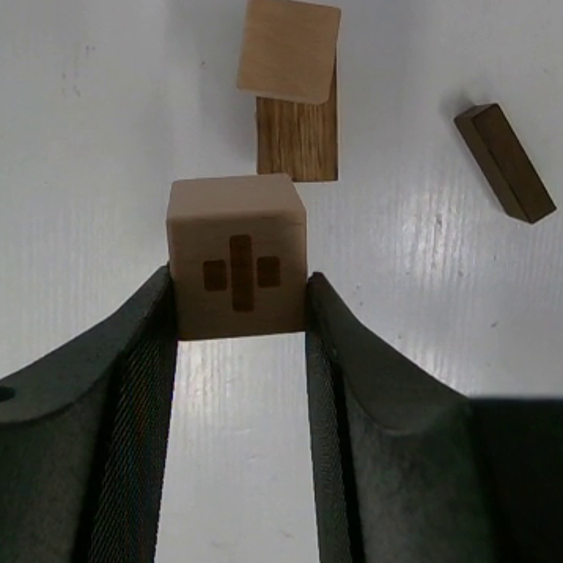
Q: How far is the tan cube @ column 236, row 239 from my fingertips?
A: The fingertips are 0.023 m from the tan cube @ column 236, row 239.
